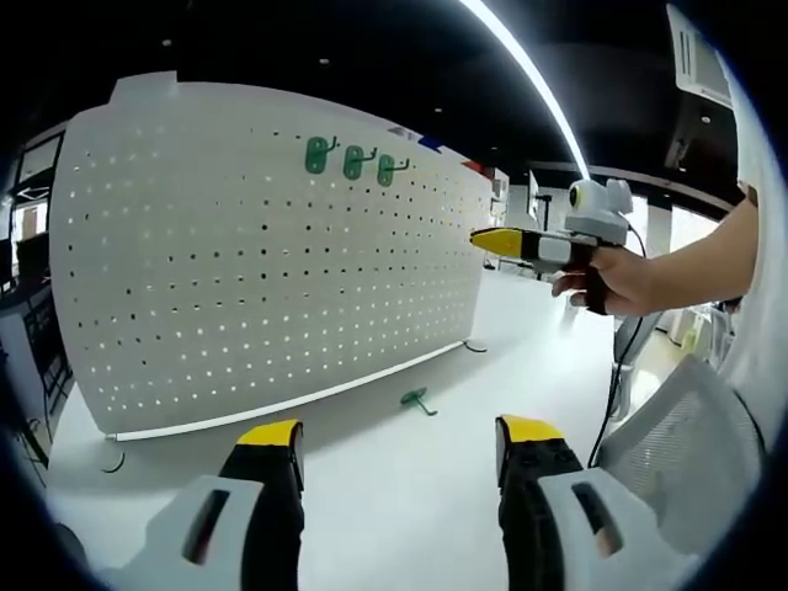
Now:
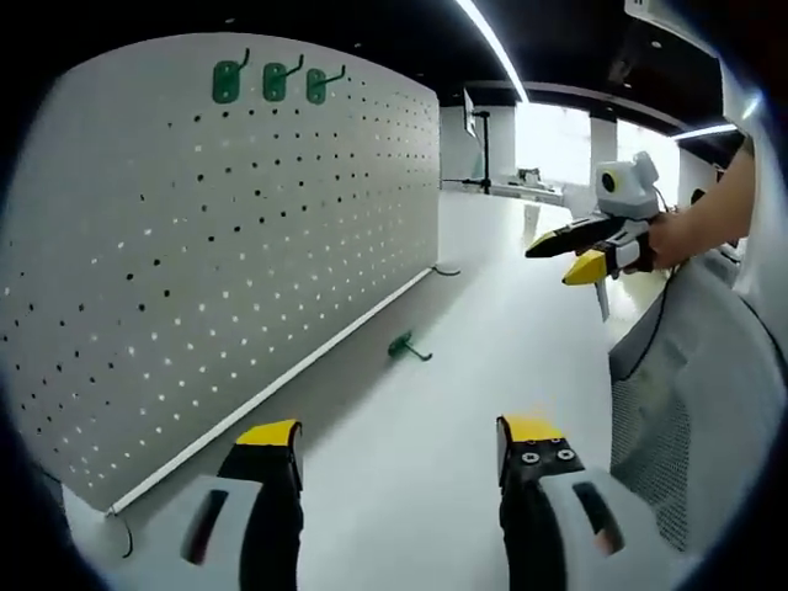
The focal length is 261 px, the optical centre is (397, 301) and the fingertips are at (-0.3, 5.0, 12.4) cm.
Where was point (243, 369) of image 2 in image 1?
[261, 383]
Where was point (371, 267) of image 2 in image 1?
[394, 333]
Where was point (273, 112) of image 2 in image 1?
[349, 188]
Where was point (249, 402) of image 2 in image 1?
[259, 409]
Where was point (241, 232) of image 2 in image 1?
[290, 277]
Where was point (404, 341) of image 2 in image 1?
[417, 396]
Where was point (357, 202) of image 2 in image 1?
[400, 274]
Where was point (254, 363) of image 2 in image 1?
[272, 381]
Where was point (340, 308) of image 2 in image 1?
[358, 361]
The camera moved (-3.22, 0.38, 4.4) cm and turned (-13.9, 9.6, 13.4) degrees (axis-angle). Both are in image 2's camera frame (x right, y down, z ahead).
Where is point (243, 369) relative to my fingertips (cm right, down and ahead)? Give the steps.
Match in image 1: (261, 383)
Lens distortion: too large to triangulate
Estimated depth: about 22.3 cm
Right of the camera: about -15.5 cm
Down from the camera: about 6.9 cm
Offset = (right, down, depth) - fingertips = (-15.5, 6.9, 22.3) - (-0.3, 5.0, 12.4) = (-15.2, 1.9, 9.9) cm
Is that point where the fingertips would close? no
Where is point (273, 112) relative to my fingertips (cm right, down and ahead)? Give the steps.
Match in image 1: (349, 188)
Lens distortion: too large to triangulate
Estimated depth: about 17.2 cm
Right of the camera: about -11.3 cm
Down from the camera: about -17.2 cm
Offset = (right, down, depth) - fingertips = (-11.3, -17.2, 17.2) - (-0.3, 5.0, 12.4) = (-11.0, -22.2, 4.8) cm
Is that point where the fingertips would close? no
